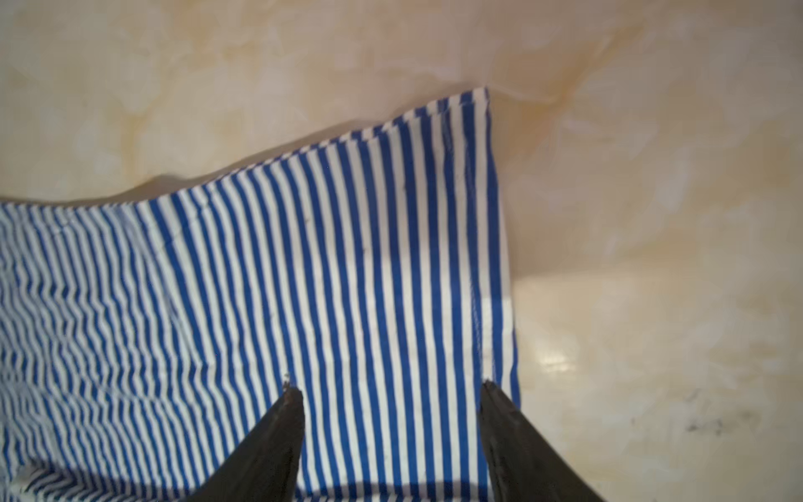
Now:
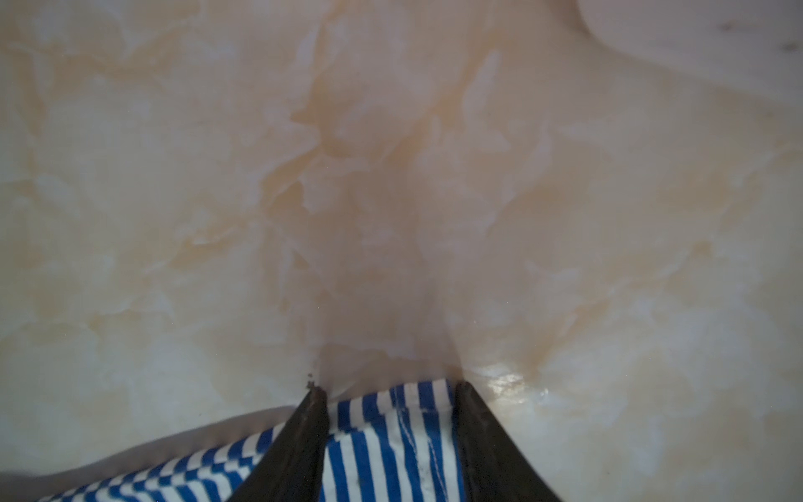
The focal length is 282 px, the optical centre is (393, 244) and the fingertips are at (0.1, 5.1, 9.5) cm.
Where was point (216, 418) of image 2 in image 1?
[302, 133]
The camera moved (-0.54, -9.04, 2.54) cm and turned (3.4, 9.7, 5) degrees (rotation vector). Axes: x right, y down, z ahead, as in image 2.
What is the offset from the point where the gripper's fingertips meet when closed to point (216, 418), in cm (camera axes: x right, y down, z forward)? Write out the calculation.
Match in image 1: (302, 133)
Lens distortion: small, but non-square pixels can throw off triangulation
Estimated depth ~ 9.7 cm
Right of the camera ~ -6.1 cm
Down from the camera ~ 5.6 cm
From the fingertips = (right, down, depth) - fingertips = (-6.1, 5.6, 9.7) - (0.1, 5.1, 9.5) = (-6.2, 0.5, 0.2) cm
Between the fingers? no
